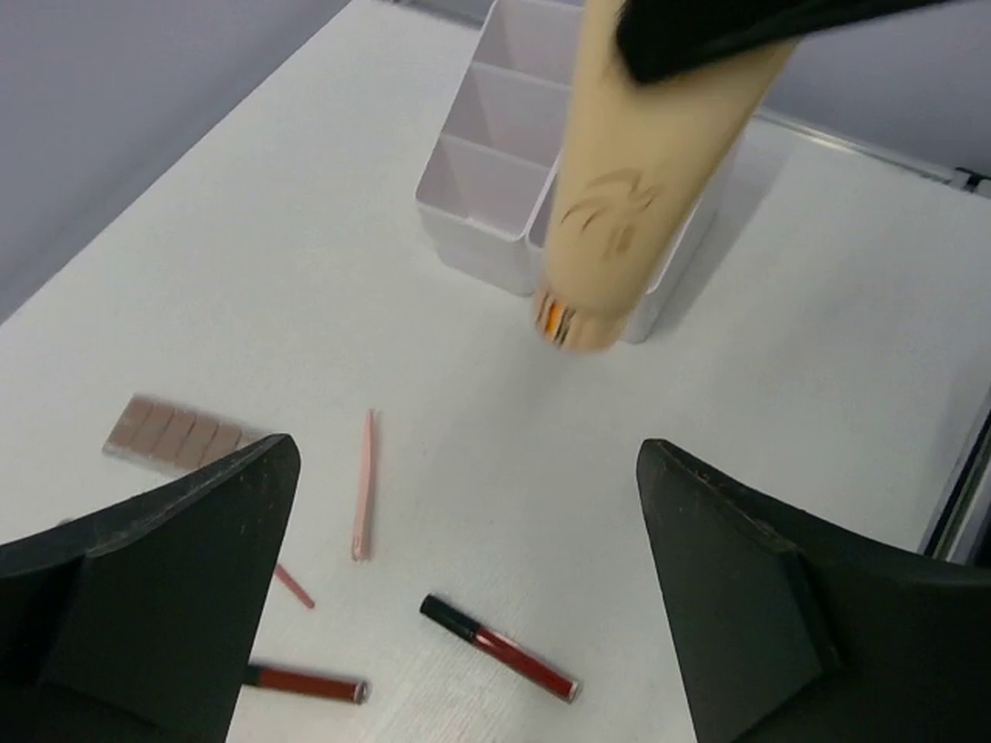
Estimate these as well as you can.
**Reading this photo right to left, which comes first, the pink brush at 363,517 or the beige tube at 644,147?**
the beige tube

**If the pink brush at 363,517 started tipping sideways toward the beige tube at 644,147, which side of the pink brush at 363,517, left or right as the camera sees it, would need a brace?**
right

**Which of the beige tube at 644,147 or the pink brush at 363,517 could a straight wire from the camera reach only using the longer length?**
the pink brush

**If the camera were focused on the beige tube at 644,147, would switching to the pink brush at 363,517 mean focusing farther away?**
yes

